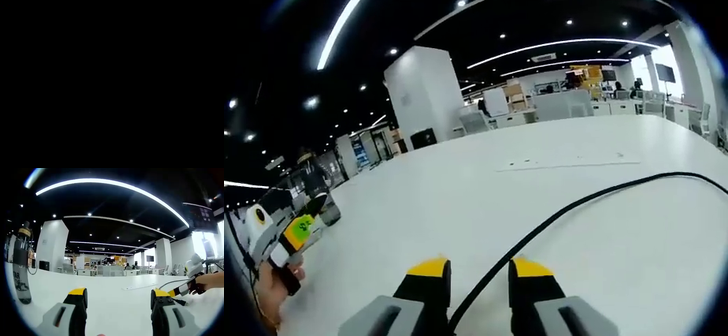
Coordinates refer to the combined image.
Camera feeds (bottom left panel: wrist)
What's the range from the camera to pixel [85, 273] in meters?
Looks like 2.1 metres.

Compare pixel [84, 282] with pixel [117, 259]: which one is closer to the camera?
Pixel [84, 282] is closer to the camera.

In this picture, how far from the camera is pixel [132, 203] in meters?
It's roughly 2.0 metres from the lens.

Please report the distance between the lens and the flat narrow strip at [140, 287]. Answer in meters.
The flat narrow strip at [140, 287] sits about 0.4 metres away.

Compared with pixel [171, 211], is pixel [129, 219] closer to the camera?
No.

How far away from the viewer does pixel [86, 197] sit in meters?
Somewhere near 1.7 metres.

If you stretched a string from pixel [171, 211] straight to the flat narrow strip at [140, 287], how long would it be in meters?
Looks like 2.5 metres.

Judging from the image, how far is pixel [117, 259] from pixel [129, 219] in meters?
The distance is about 1.8 metres.

